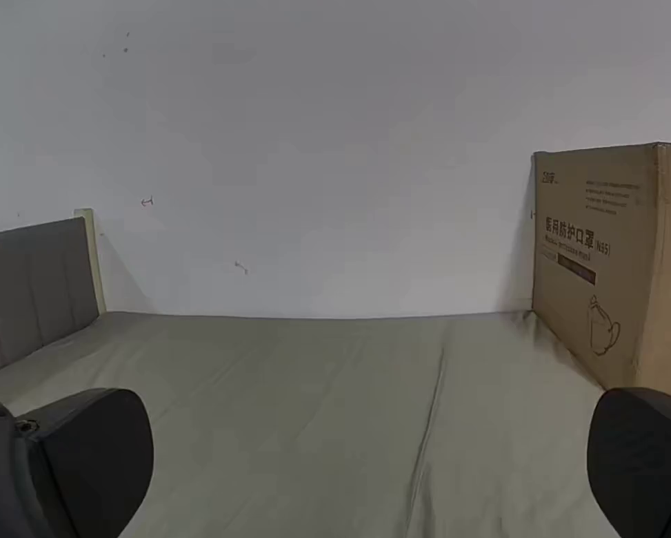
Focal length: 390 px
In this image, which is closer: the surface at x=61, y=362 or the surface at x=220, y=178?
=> The surface at x=61, y=362
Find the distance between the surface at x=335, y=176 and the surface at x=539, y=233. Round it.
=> 25 inches
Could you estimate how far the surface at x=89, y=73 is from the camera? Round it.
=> 44 inches
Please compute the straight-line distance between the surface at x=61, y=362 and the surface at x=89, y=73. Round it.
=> 39 inches
